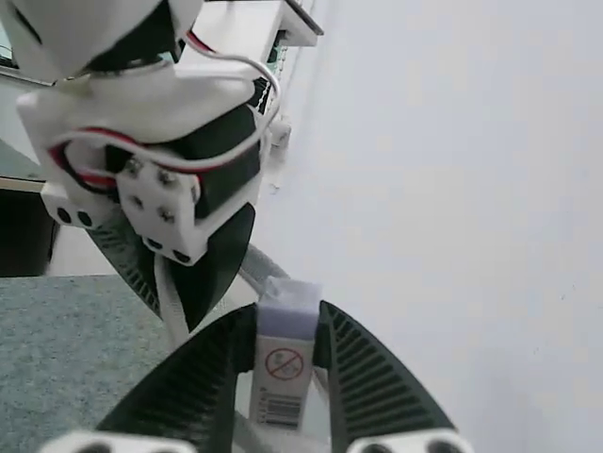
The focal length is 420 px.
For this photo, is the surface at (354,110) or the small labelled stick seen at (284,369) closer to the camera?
small labelled stick seen at (284,369)
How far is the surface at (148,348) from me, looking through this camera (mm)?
438
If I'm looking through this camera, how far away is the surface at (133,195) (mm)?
99
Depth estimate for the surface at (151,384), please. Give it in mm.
88
